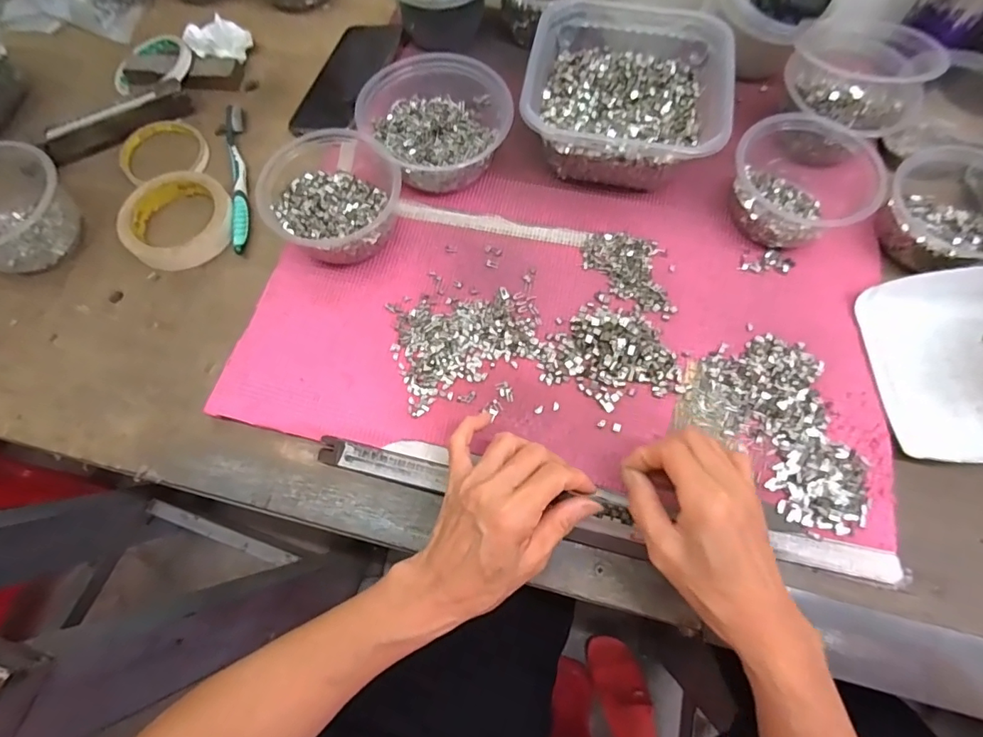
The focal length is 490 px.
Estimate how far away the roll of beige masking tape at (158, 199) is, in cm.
46.3
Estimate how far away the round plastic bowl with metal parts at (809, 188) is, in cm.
43.2
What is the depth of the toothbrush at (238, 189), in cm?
48.8
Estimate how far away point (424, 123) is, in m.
0.426
